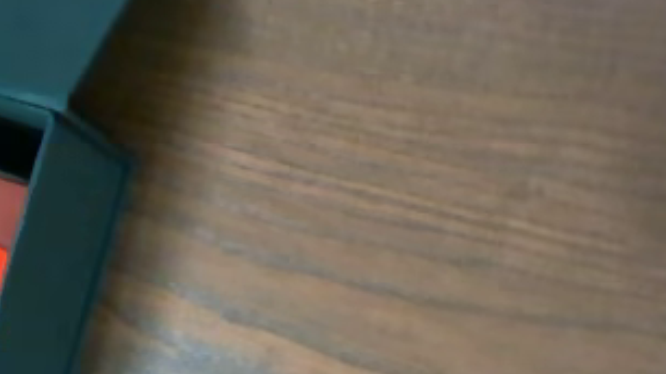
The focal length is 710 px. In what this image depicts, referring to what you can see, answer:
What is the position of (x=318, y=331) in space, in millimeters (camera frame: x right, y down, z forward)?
(-6, 58, 281)

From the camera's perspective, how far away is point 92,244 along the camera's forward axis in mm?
268

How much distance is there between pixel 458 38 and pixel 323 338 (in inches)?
5.18

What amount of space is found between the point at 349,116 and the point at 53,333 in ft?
0.477

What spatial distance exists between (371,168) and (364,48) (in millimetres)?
50

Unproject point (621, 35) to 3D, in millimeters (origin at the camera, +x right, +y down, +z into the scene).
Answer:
(109, -57, 301)

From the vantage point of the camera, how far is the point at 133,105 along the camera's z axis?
11.69 inches

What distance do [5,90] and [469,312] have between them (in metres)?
0.187

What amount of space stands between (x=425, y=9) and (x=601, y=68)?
0.234 feet

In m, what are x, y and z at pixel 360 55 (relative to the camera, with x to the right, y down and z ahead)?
(0.009, -0.053, 0.300)

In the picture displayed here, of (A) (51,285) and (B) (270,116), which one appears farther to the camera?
(B) (270,116)

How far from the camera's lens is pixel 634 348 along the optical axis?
28.0cm

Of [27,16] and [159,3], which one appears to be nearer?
[27,16]

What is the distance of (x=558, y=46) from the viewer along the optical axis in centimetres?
30.0

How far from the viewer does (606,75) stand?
0.978 feet

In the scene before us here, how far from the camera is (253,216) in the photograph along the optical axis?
0.947 ft

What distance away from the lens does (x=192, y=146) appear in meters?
0.294

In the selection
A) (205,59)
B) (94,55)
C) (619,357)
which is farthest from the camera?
(205,59)

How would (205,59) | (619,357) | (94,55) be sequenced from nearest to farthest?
(94,55)
(619,357)
(205,59)

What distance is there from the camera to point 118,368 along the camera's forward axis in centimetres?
27.8

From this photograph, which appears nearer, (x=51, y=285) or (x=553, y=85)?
(x=51, y=285)

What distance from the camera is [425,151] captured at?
0.293 m

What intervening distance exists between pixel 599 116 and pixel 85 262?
0.207 meters
